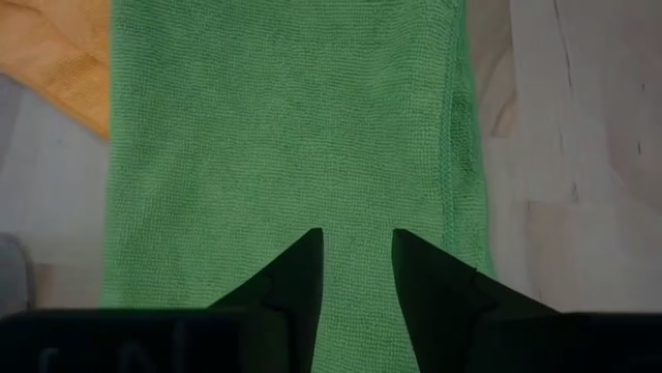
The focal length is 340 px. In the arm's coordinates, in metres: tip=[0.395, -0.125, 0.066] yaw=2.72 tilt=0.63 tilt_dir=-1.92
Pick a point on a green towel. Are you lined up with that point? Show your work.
Green towel: at (295, 127)
Spot straight below the gripper: (360, 261)
Error right in the image ≈ -0.035 m
Error up in the image ≈ 0.072 m
Image right, in the arm's axes = (cos(yaw), sin(yaw)) = (cos(2.72), sin(2.72)) = (-0.912, 0.409)
Image up, in the arm's axes = (-sin(yaw), cos(yaw)) = (-0.409, -0.912)
Move = error right · image right + error up · image up = -0.035 · (-0.912, 0.409) + 0.072 · (-0.409, -0.912) = (0.002, -0.080) m
Goal = tip + move = (0.395, -0.125) + (0.002, -0.080) = (0.397, -0.205) m
Distance to move = √(0.002² + (-0.080)²) = 0.080 m
Lined up (within 0.02 m)? 0.080 ≥ 0.02, so no
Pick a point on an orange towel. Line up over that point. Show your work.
Orange towel: at (54, 30)
Spot straight below the gripper: (360, 261)
Error right in the image ≈ -0.184 m
Error up in the image ≈ 0.137 m
Image right, in the arm's axes = (cos(yaw), sin(yaw)) = (cos(2.72), sin(2.72)) = (-0.912, 0.409)
Image up, in the arm's axes = (-sin(yaw), cos(yaw)) = (-0.409, -0.912)
Move = error right · image right + error up · image up = -0.184 · (-0.912, 0.409) + 0.137 · (-0.409, -0.912) = (0.112, -0.200) m
Goal = tip + move = (0.395, -0.125) + (0.112, -0.200) = (0.507, -0.325) m
Distance to move = √(0.112² + (-0.200)²) = 0.229 m
Already lined up (within 0.02 m)? 0.229 ≥ 0.02, so no
